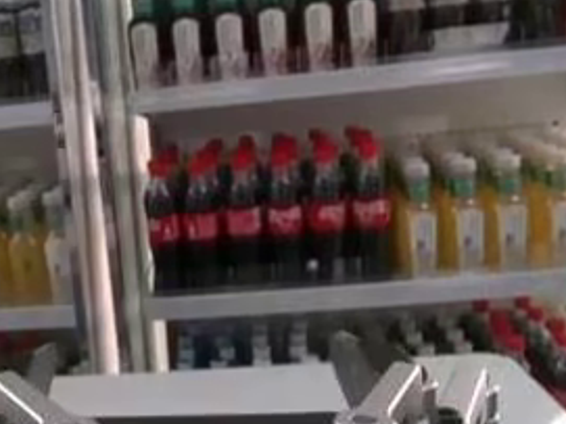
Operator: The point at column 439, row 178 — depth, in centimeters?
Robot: Approximately 121.9 centimeters.
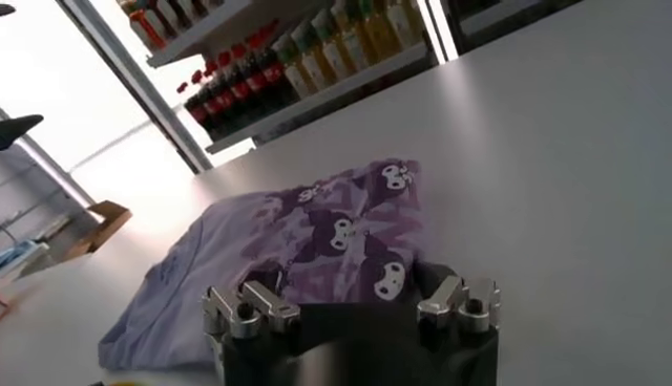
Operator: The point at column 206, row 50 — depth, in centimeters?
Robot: Approximately 149.6 centimeters.
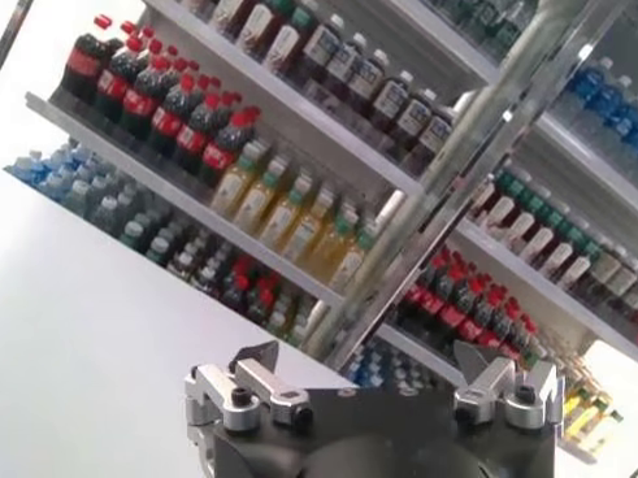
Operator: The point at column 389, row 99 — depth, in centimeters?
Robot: Approximately 106.9 centimeters.
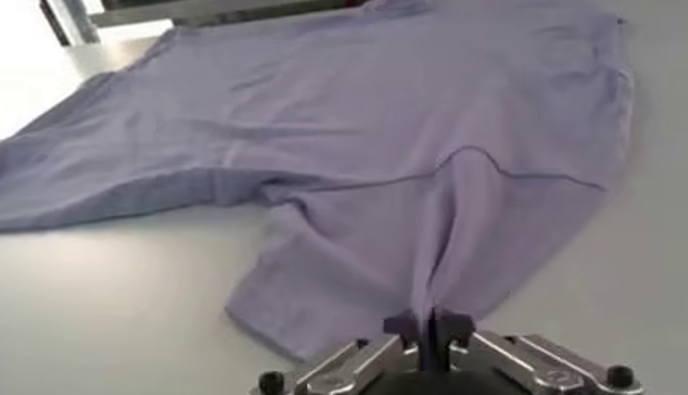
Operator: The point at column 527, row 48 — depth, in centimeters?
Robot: Approximately 46.0 centimeters.
